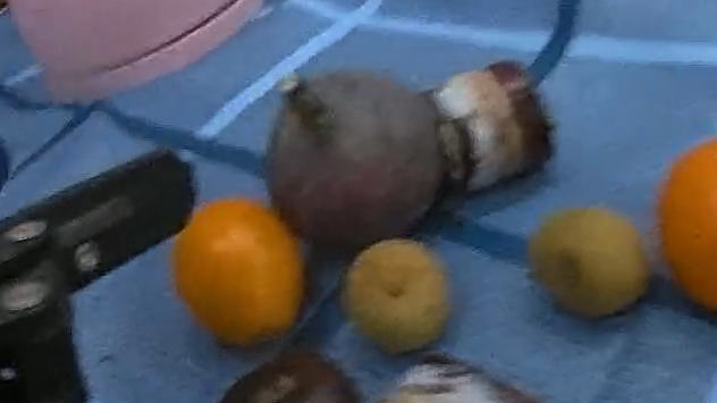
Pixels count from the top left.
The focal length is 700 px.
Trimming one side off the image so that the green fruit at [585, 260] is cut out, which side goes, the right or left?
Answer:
right
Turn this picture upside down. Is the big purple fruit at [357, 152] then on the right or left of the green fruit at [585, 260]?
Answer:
right
